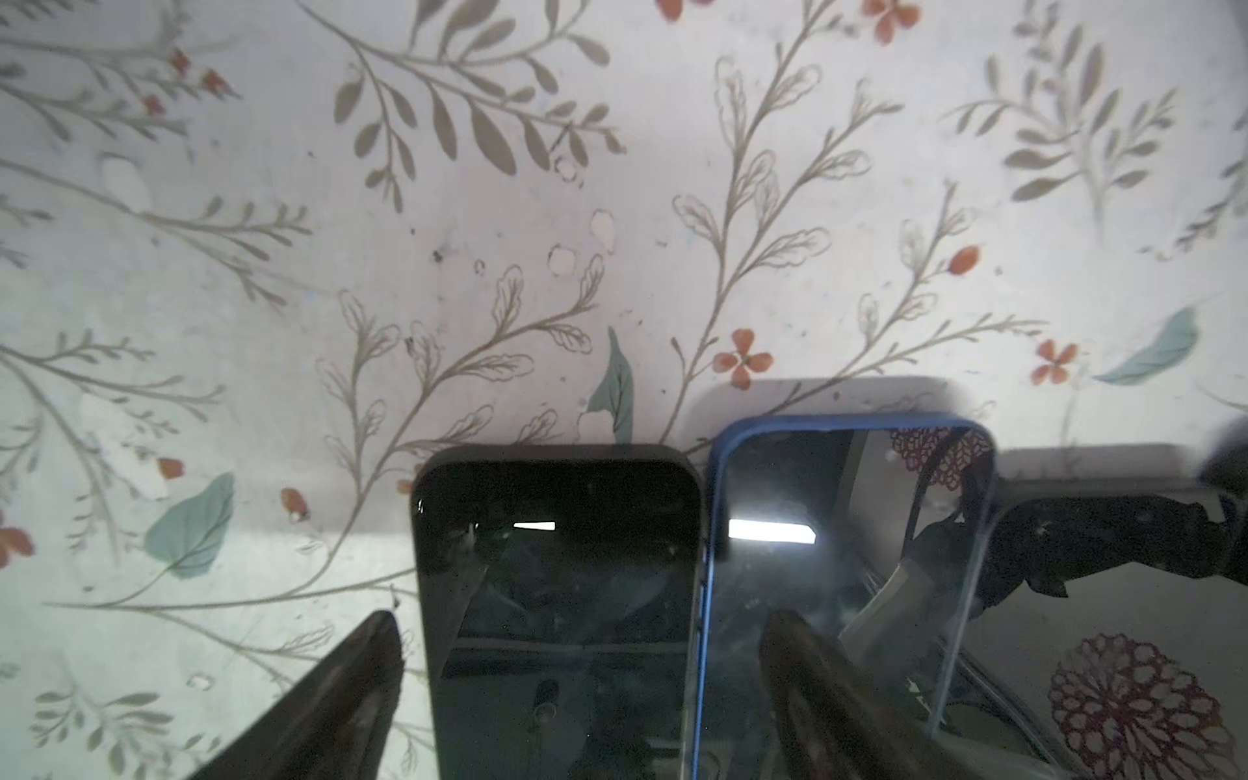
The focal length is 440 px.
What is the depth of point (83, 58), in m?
0.086
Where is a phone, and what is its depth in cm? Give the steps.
Position in the image: (561, 537)
Edges: (422, 612), (699, 612)
Size in the image = 699 - 422 = 277 px
Real size ≈ 7.3 cm
Depth = focal length * real size / size in the image = 440 * 7.3 / 277 = 11.6 cm
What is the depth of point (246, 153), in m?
0.091
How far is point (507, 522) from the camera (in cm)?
10.7
